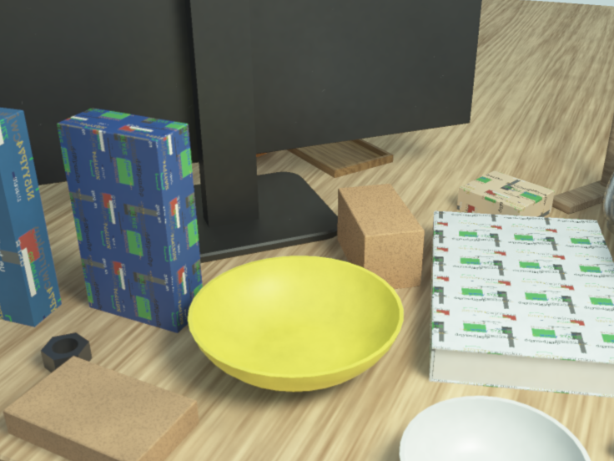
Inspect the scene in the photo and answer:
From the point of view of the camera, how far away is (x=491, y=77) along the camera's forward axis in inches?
50.94

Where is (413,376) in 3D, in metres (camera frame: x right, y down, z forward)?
(0.083, 0.113, 0.577)

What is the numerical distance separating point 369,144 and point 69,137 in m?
0.49

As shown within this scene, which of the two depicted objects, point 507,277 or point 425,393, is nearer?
point 425,393

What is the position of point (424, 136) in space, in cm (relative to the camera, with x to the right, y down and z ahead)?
(16.4, -13.1, 104.0)

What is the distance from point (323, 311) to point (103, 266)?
19.2cm

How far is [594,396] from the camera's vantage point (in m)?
0.55

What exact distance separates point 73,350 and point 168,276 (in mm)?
93

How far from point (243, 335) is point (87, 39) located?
1.007ft

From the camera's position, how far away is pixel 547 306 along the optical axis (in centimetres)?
60.3

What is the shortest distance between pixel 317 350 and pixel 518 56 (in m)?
1.00

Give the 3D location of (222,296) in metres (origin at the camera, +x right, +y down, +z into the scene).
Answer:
(-0.071, 0.055, 0.627)

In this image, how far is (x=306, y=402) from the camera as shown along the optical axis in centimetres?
55.2

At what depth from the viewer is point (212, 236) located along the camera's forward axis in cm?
76.3

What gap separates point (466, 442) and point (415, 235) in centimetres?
21.7

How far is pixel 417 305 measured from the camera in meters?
0.67

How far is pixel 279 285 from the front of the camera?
2.147ft

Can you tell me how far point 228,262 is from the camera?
2.413ft

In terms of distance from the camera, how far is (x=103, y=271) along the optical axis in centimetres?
63.8
